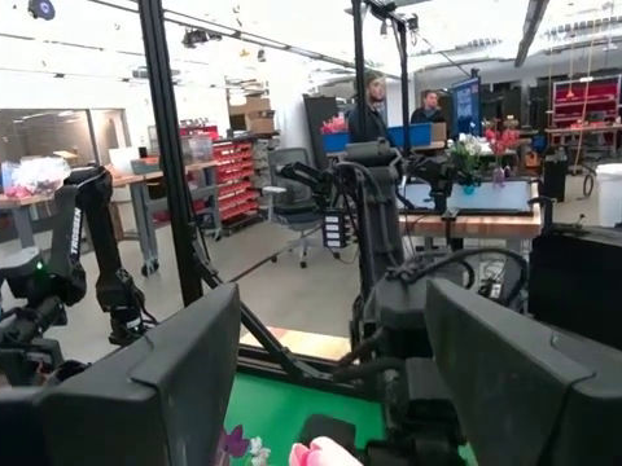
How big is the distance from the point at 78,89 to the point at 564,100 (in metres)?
5.483

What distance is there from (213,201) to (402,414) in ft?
15.396

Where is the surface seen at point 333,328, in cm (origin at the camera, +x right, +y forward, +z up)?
(14.8, 281.0, -63.5)

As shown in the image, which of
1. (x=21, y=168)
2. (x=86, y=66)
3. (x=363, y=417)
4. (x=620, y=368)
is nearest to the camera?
(x=620, y=368)

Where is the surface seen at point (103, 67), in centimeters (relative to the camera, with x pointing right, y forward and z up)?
(-243.8, 472.9, 193.8)

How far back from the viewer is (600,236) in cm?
239.2

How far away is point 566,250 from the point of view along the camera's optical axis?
2.455 meters

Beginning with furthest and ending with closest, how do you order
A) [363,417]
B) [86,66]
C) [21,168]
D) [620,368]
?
[86,66] → [21,168] → [363,417] → [620,368]

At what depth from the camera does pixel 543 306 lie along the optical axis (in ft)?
8.584

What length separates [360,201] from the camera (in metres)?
0.511

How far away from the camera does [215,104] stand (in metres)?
5.015

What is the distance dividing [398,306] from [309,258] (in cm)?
385.3

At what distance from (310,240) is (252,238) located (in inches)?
29.91

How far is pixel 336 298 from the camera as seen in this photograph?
3.251m

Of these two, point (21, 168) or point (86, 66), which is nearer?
point (21, 168)

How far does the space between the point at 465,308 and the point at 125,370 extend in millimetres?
64

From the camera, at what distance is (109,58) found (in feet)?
15.647

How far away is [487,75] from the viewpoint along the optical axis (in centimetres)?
481.2

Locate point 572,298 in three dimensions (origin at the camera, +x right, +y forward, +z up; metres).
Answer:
(1.490, 2.454, -0.374)

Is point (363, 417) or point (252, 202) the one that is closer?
point (363, 417)

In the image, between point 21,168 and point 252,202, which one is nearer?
point 21,168

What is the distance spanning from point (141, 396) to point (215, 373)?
0.028 metres

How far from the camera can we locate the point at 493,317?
8.1 cm
